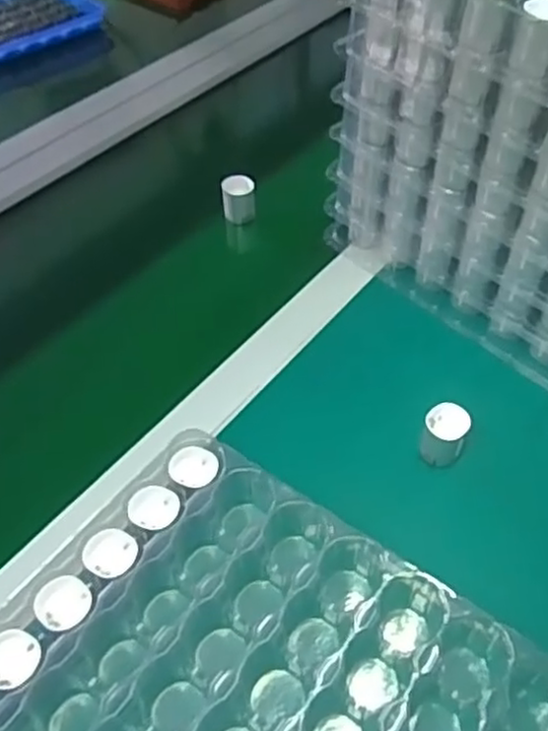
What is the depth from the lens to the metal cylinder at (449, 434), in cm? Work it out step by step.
Edges: (445, 401), (445, 467)
Physical size across the line of sight ~ 4.6 cm
Apparent size = 467 - 401 = 66 px
Focal length ~ 700 px
Distance = focal length * physical size / apparent size = 700 * 4.6 / 66 = 48.8 cm
